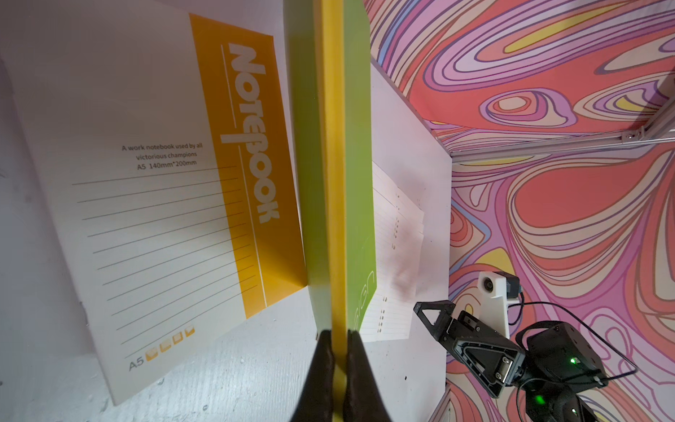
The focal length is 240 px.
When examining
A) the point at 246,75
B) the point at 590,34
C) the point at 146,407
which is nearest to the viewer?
the point at 146,407

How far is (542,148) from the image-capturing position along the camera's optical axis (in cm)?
73.3

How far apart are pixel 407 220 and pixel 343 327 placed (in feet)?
1.478

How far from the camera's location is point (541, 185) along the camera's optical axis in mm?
728

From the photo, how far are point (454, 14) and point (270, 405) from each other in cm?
52.1

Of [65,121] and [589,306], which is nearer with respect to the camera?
[65,121]

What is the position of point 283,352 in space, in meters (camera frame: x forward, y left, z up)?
(0.253, 0.056, -0.138)

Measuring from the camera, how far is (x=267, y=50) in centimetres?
23.0

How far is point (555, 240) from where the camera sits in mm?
695

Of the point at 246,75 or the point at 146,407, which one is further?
the point at 246,75

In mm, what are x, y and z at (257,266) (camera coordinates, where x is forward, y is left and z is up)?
(224, 74, -47)

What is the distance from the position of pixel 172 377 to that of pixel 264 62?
25.4 centimetres

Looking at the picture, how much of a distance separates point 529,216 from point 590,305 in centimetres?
25.1

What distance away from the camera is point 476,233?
32.18 inches

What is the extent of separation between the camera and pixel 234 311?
0.209 m

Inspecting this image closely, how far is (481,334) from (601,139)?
67.9 cm

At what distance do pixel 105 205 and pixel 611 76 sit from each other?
0.764 metres

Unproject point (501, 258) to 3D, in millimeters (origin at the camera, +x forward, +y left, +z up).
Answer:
(769, -518, -141)

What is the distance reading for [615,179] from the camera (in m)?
0.639

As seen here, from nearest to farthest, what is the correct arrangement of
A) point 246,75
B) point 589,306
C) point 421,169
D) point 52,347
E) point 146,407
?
point 52,347, point 146,407, point 246,75, point 421,169, point 589,306

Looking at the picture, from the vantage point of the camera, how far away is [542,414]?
0.360 metres

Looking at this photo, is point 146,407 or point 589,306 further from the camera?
point 589,306

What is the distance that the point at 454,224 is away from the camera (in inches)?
33.88
